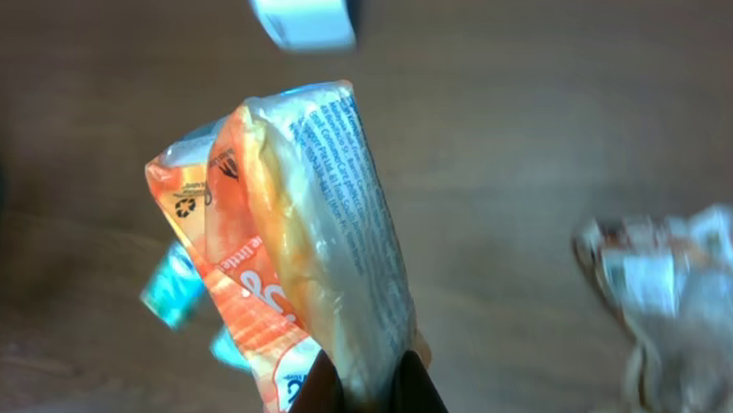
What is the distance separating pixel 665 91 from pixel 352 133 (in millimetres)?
383

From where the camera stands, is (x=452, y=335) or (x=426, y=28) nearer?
(x=452, y=335)

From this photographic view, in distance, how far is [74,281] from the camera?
50.9 centimetres

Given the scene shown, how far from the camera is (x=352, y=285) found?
0.264 ft

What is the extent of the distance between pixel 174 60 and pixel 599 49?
451 mm

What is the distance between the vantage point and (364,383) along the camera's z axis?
78 millimetres

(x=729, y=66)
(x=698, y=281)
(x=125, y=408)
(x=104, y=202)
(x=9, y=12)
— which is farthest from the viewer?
(x=9, y=12)

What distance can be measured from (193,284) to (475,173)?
0.297 meters

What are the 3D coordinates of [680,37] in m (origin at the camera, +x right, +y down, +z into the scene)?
(0.273, -0.146, 0.360)

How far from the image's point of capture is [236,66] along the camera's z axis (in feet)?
1.579

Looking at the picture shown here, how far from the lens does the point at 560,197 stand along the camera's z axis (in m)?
0.373

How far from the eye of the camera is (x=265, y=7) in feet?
1.330

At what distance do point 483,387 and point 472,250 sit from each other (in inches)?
4.79

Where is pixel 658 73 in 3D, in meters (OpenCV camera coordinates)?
(0.254, -0.116, 0.362)

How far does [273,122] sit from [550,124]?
36.2 centimetres

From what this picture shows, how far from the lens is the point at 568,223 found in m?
0.368

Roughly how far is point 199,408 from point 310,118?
45.9cm

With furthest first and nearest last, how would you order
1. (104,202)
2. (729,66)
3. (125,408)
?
(104,202)
(125,408)
(729,66)

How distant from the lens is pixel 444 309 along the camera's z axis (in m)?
0.389

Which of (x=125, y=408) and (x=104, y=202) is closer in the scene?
(x=125, y=408)

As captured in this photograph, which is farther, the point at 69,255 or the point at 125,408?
the point at 69,255

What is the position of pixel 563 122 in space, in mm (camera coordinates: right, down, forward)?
(178, -76, 379)

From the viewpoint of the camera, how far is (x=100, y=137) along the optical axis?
522mm
